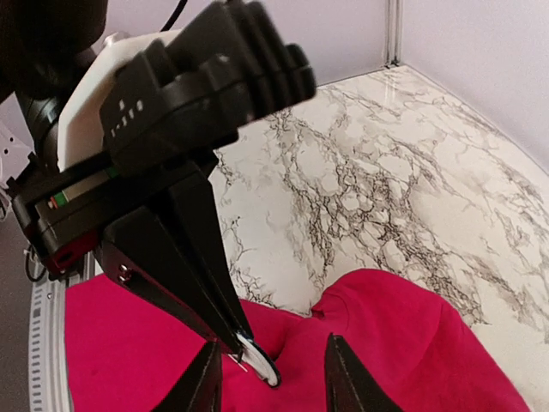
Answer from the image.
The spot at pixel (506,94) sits 38 cm from the camera.
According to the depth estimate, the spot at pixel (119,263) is 11 cm from the camera.
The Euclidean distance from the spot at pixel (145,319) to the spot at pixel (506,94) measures 66 cm.
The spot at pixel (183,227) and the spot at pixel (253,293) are 22 cm apart.
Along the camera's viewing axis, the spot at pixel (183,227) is 11 cm out.
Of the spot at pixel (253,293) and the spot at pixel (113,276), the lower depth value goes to the spot at pixel (113,276).
